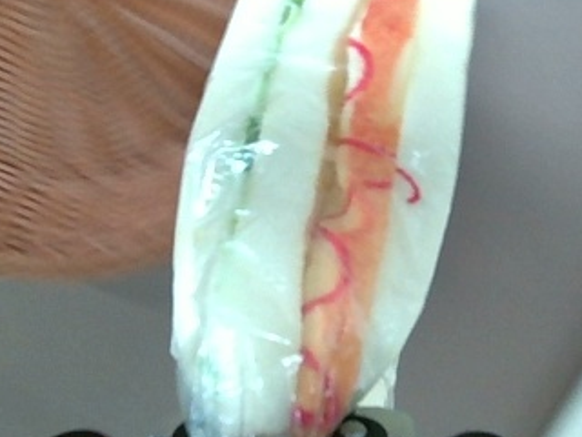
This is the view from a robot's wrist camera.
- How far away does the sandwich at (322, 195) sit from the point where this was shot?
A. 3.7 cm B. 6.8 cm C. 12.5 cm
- C. 12.5 cm
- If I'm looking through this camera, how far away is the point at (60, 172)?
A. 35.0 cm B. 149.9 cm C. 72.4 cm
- A. 35.0 cm
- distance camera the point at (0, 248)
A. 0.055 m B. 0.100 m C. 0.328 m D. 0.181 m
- C. 0.328 m
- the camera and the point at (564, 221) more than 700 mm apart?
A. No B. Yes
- A. No
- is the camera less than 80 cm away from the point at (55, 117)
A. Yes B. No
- A. Yes
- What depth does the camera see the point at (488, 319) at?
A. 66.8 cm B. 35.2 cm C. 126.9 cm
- B. 35.2 cm
